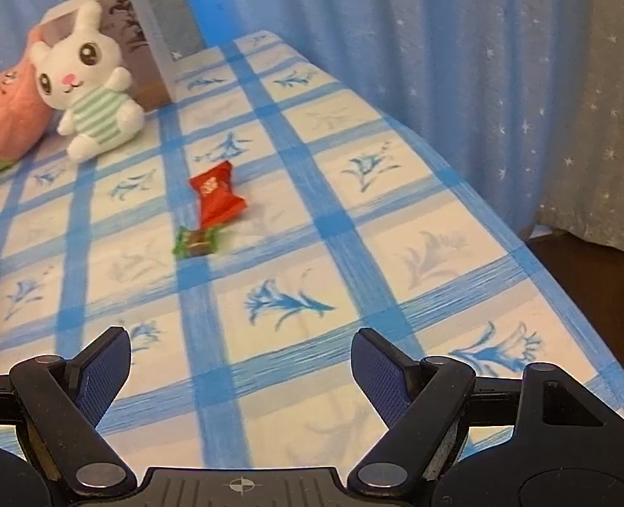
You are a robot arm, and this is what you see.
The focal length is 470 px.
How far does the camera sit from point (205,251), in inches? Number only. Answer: 15.9
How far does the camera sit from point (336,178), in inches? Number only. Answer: 17.4
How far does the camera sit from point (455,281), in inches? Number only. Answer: 13.0
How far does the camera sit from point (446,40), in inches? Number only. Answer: 32.3
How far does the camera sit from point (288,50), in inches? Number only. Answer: 27.1
